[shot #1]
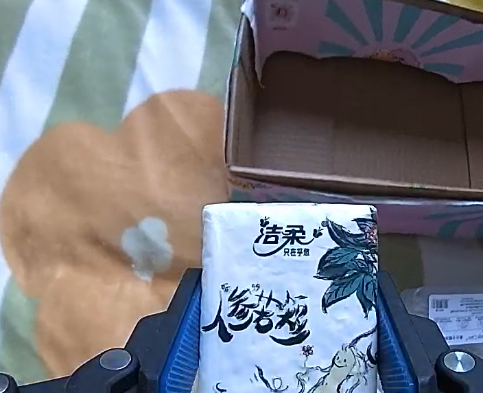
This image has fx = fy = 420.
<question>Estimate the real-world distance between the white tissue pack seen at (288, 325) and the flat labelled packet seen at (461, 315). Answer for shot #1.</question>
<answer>The straight-line distance between the white tissue pack seen at (288, 325) and the flat labelled packet seen at (461, 315) is 0.258 m.</answer>
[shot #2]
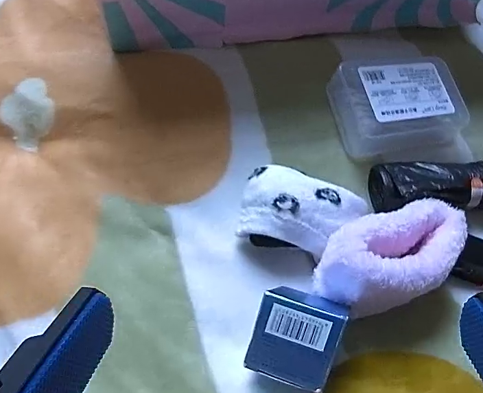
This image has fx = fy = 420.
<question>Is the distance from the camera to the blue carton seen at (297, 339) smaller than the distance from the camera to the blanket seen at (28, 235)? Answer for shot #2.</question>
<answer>yes</answer>
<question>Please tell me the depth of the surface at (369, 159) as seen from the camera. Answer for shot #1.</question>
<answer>Relative to the camera, the surface at (369, 159) sits at a depth of 0.370 m.</answer>
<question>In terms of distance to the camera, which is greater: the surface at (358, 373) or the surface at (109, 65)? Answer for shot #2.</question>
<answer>Of the two, the surface at (358, 373) and the surface at (109, 65), the farther is the surface at (109, 65).</answer>
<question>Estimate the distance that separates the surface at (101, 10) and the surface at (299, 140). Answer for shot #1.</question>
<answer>Going straight from the surface at (101, 10) to the surface at (299, 140) covers 0.249 m.</answer>
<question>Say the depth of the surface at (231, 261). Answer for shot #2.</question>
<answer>The picture puts the surface at (231, 261) at a depth of 0.227 m.</answer>
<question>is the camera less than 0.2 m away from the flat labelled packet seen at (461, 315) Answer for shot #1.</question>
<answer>no</answer>
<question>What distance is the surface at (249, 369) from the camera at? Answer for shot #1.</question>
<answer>Looking through the camera, the surface at (249, 369) is about 0.097 m away.</answer>
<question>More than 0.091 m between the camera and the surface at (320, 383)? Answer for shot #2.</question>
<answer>yes</answer>
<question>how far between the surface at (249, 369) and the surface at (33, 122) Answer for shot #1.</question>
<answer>The distance separating the surface at (249, 369) and the surface at (33, 122) is roughly 0.342 m.</answer>
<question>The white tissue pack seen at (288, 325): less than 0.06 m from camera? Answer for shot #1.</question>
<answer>no</answer>
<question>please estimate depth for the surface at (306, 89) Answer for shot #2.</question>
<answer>From where the picture was taken, the surface at (306, 89) is about 0.282 m away.</answer>
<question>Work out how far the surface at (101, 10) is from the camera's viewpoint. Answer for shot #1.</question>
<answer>The range from the camera to the surface at (101, 10) is 0.397 m.</answer>
